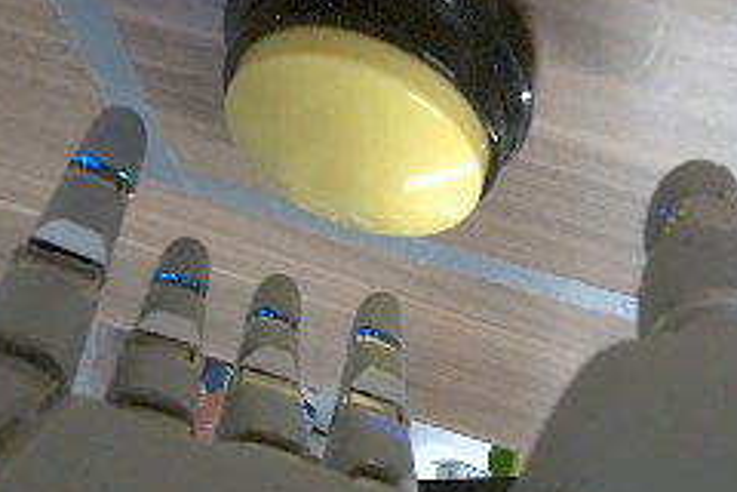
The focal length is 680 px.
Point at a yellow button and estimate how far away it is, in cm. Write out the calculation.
Pixel: (351, 121)
Edges: (230, 80), (484, 182)
Apparent size = √((484 - 230)² + (182 - 80)²) = 274 px
True size ≈ 6.7 cm
Distance from the camera = focal length × true size / apparent size = 680 × 6.7 / 274 = 16.6 cm
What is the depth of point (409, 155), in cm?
16.6
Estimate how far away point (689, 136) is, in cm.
18.5
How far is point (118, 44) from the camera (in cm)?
22.3
